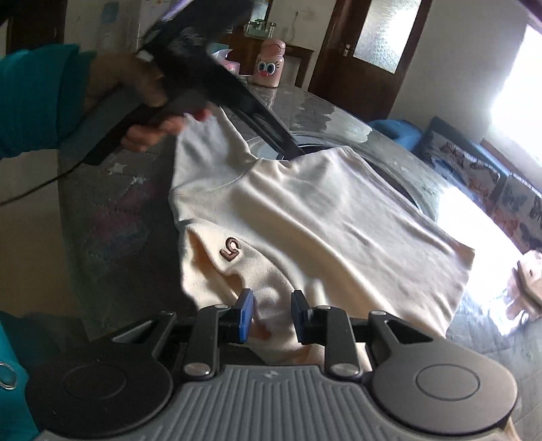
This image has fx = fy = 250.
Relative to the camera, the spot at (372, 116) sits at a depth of 199.9 centimetres.
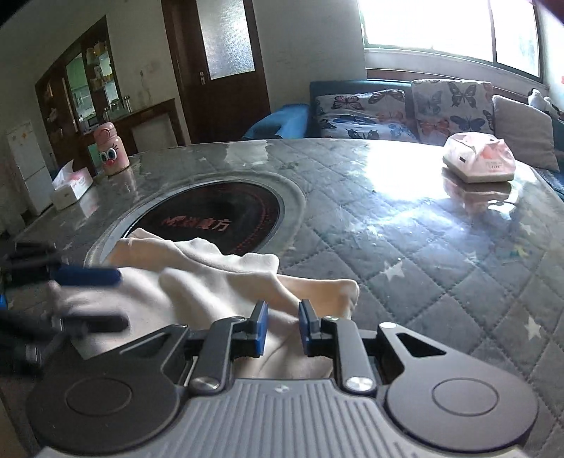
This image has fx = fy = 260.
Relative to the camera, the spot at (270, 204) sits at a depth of 33.1 centimetres.
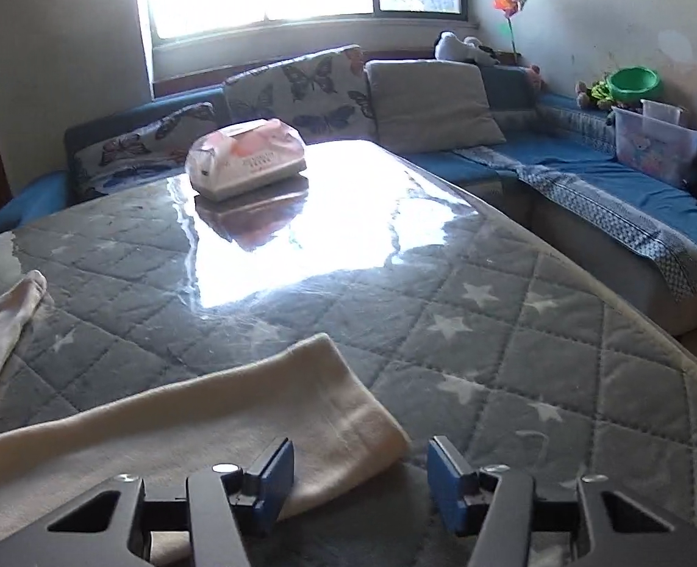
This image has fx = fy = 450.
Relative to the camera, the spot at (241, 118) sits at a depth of 174.1 centimetres.
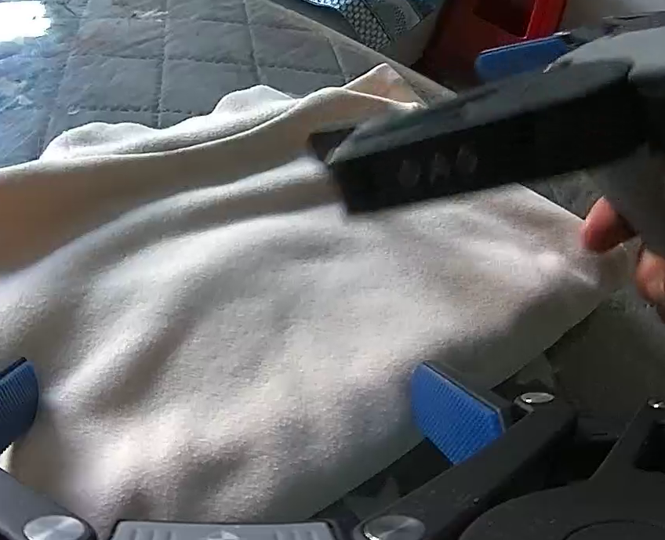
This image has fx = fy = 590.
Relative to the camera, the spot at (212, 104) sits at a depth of 27.5 centimetres.
